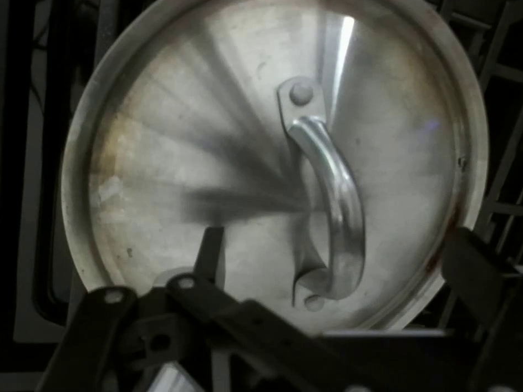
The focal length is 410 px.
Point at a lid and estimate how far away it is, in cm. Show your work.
Position in the image: (196, 155)
Endpoints: (64, 163), (486, 163)
Span in the image = 486 − 64 = 422 px
True span ≈ 18.9 cm
Distance = focal length × true span / span in the image = 410 × 18.9 / 422 = 18.4 cm
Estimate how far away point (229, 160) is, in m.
0.174
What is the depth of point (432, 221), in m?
0.200
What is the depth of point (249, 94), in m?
0.170
